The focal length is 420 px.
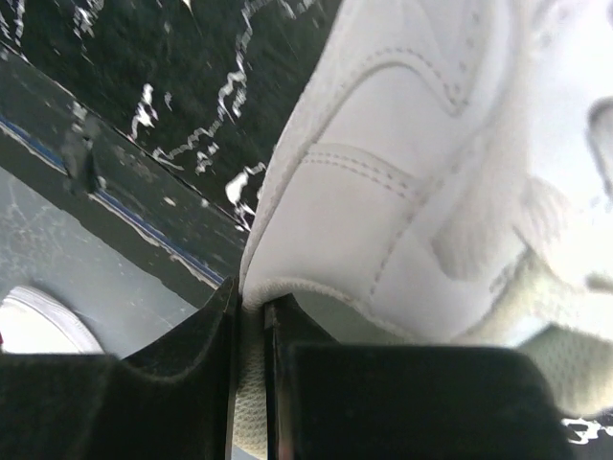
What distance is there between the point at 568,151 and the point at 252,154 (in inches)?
5.28

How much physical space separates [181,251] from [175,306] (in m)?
0.081

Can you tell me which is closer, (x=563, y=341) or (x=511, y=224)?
(x=511, y=224)

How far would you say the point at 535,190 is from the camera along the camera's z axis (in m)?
0.157

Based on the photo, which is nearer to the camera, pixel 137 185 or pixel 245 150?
pixel 245 150

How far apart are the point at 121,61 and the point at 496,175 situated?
18.0cm

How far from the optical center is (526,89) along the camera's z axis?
0.144 meters

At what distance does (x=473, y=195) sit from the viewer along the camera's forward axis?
15.3cm

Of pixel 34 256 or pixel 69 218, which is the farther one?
pixel 34 256

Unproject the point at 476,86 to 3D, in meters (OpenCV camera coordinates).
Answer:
(0.056, -0.048, 0.143)

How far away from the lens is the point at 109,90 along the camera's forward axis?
0.218 meters

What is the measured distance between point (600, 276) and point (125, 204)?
0.269 meters

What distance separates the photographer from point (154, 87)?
206mm

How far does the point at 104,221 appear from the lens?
0.306 m

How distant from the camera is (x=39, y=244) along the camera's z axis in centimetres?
38.2

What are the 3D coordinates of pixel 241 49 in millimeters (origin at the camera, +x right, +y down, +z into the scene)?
(-28, -77, 176)

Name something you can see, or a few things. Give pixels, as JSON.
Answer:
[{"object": "all-white low-top shoe", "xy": [404, 162]}]

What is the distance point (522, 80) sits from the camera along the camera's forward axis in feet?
0.467
